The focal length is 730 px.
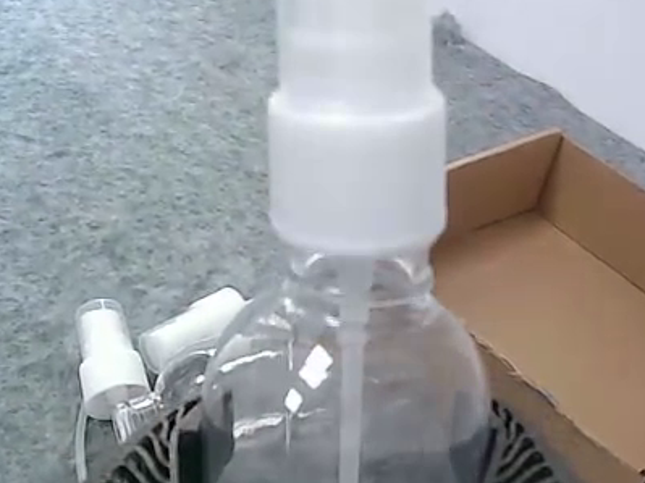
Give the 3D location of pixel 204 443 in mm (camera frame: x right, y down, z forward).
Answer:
(-19, 32, 117)

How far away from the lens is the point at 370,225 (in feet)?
0.310

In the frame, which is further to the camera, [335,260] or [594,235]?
[594,235]

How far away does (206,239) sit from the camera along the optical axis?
0.353 metres

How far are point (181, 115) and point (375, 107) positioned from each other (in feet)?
1.178

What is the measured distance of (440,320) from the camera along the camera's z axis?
0.108 m

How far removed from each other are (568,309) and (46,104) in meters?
0.304

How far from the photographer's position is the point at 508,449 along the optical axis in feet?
0.362

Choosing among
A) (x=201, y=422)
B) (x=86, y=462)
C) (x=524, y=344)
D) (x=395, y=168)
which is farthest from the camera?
(x=524, y=344)

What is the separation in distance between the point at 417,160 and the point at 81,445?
0.207 m

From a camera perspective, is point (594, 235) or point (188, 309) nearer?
point (188, 309)

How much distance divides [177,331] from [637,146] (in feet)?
1.224

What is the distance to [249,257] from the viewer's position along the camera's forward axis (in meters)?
0.349

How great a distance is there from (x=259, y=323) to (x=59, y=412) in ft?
0.611

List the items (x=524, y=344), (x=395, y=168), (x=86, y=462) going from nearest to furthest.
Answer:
1. (x=395, y=168)
2. (x=86, y=462)
3. (x=524, y=344)

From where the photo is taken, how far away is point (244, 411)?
0.356ft

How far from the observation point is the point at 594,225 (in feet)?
1.263

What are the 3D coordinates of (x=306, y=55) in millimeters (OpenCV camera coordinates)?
(-2, -23, 91)

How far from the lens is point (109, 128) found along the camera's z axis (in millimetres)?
411

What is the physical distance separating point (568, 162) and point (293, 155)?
0.323m

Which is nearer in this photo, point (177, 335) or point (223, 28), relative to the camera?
point (177, 335)

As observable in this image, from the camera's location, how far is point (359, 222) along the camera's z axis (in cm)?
9.4

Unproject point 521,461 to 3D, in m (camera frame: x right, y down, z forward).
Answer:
(0.030, 0.033, 0.107)
